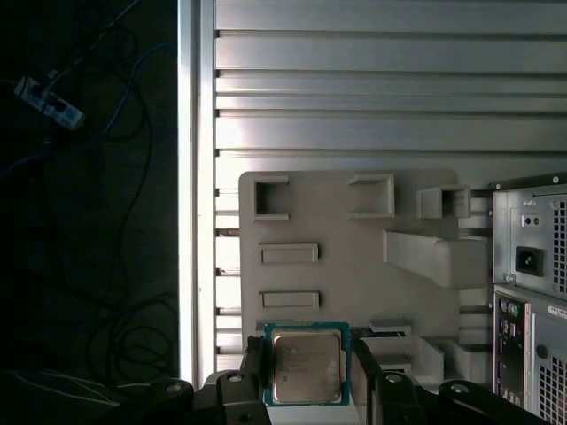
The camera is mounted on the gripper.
Could you estimate how far the cpu @ x=306, y=367 is from the camera? In m, please. Number only.
0.150
From the camera, how far is the surface at x=378, y=357? In m, please. Number only.
0.343
I need the actual distance from the surface at x=529, y=227 to the cpu @ x=306, y=367, not the on-screen one. In m, please. Number only.
0.279
What's the camera's distance to the surface at x=52, y=238? In m, please. Number only.
1.166
am i right that the surface at x=482, y=170 is further from camera than the surface at x=68, y=45
Reply YES or NO.
NO
